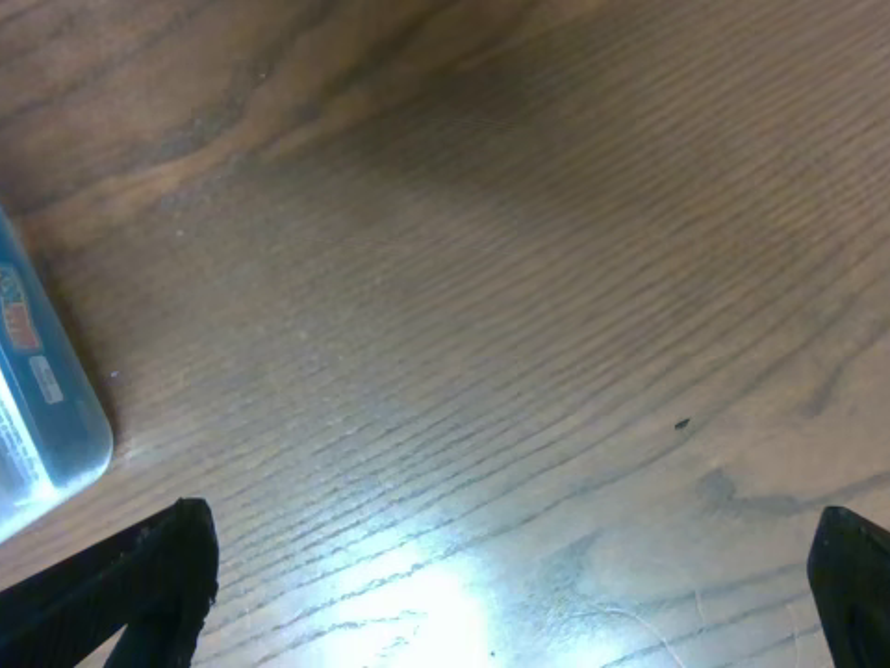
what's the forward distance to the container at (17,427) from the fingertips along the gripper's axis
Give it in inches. 3.2 in
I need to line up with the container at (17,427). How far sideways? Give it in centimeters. 15.2 cm left
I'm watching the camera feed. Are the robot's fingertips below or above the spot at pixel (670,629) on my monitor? above
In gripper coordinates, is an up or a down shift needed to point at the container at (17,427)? down
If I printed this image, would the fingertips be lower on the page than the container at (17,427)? yes
